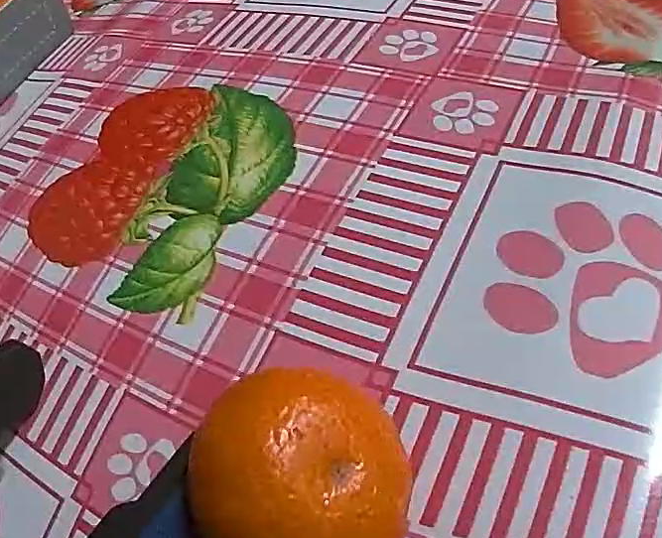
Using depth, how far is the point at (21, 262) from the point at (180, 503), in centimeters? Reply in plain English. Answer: roughly 11.5 cm
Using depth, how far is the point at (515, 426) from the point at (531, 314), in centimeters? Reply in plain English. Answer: roughly 2.6 cm
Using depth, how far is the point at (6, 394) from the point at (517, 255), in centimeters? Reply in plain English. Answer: roughly 12.6 cm
